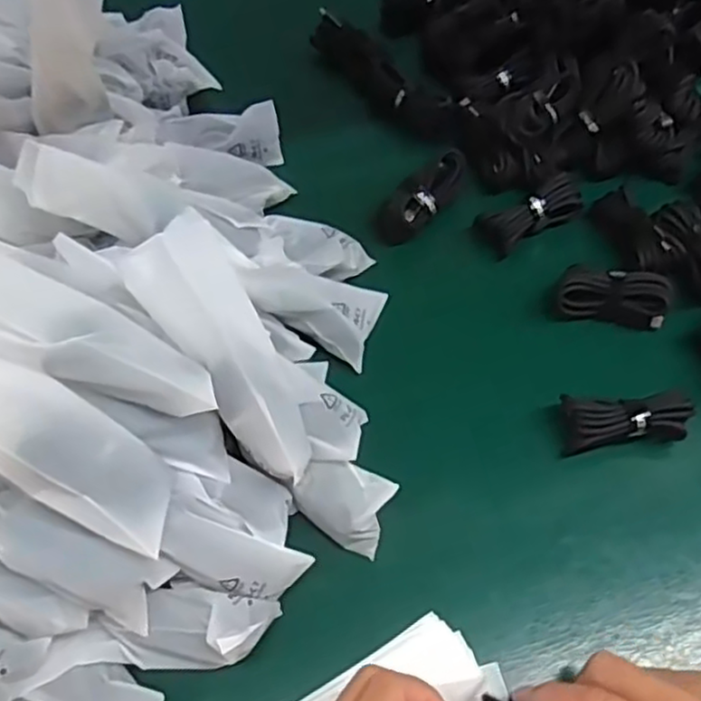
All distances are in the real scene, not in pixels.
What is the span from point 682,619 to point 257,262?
1.126 feet

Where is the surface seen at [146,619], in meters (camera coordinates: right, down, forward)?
(-0.108, 0.142, 0.370)

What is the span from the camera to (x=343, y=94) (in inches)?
23.65

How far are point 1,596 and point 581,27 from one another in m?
0.56

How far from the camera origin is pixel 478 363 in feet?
1.61

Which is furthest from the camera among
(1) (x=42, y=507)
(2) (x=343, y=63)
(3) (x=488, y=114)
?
(2) (x=343, y=63)

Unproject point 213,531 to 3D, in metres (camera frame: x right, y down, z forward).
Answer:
(-0.073, 0.098, 0.376)

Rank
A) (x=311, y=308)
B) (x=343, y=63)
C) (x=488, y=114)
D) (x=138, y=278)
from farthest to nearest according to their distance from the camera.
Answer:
(x=343, y=63) → (x=488, y=114) → (x=311, y=308) → (x=138, y=278)

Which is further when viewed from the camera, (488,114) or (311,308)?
(488,114)

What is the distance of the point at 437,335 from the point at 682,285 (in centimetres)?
17.5

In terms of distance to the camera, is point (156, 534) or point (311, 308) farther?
point (311, 308)

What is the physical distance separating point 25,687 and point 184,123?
1.281ft

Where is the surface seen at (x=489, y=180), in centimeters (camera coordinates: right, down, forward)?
(10.8, -13.1, 53.3)

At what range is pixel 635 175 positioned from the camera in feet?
1.73

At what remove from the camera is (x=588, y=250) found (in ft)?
1.69

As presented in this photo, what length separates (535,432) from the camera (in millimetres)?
457

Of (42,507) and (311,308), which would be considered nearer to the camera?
(42,507)

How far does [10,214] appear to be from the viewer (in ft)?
1.42

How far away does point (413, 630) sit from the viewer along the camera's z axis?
373 mm

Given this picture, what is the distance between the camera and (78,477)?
0.35 meters

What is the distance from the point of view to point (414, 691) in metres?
0.31

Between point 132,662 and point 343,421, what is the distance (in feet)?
0.56

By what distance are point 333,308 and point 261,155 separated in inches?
6.83
